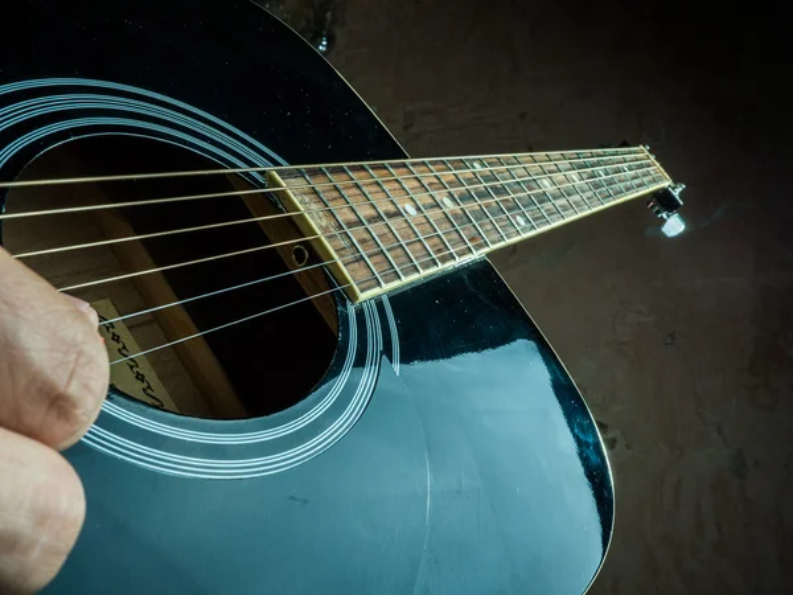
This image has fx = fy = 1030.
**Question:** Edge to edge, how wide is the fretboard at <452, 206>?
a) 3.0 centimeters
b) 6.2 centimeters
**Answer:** b)

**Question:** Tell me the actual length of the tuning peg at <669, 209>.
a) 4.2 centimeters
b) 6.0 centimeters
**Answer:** a)

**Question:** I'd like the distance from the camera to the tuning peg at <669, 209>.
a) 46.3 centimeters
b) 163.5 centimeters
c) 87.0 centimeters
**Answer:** c)

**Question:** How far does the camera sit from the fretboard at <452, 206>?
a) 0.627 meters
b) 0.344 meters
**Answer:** a)

